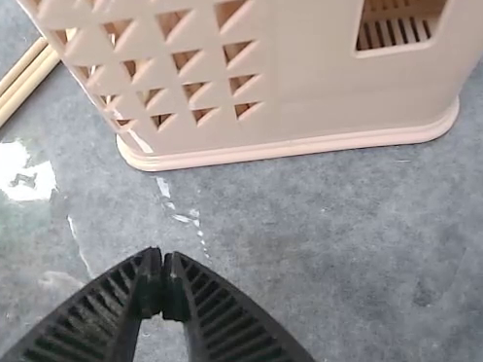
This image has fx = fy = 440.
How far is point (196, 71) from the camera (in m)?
0.138
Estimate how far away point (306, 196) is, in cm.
18.0
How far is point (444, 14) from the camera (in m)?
0.122
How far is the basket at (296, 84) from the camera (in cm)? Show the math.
Physical size: about 13.0 cm
Edge pixels: (65, 64), (475, 64)
Size in the image = 475 - 65 = 410 px
Distance = focal length * physical size / size in the image = 440 * 13.0 / 410 = 14.0 cm
